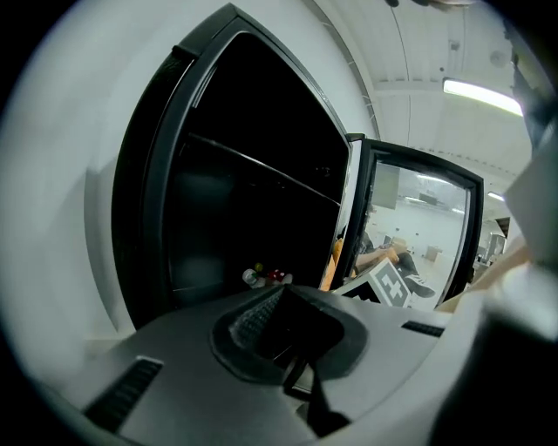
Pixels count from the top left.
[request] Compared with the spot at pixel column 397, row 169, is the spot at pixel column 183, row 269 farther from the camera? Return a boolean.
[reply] true
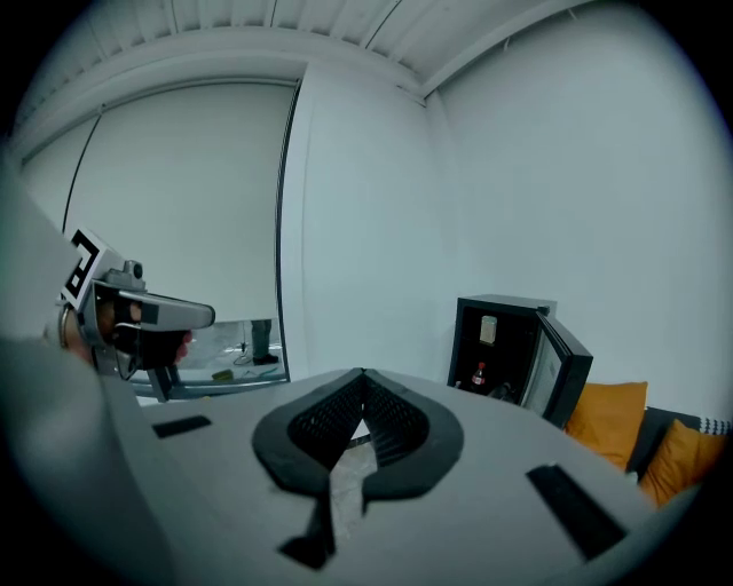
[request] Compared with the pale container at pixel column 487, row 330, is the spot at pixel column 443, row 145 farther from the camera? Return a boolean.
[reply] true
